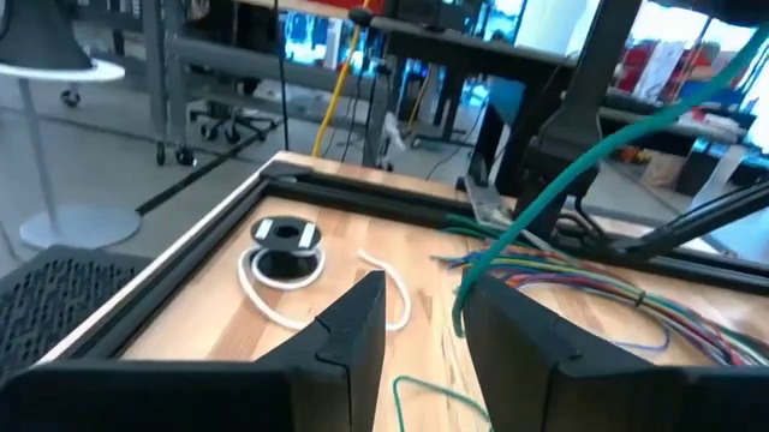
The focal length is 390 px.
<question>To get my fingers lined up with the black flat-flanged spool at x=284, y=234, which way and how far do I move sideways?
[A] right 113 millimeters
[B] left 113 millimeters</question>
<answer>B</answer>
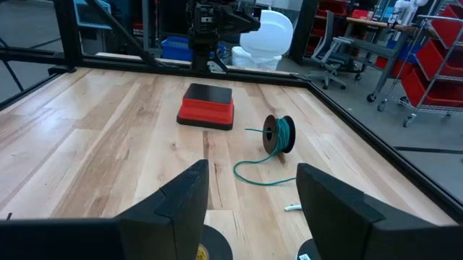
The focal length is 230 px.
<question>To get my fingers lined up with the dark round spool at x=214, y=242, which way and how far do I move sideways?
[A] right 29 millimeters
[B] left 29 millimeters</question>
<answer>B</answer>
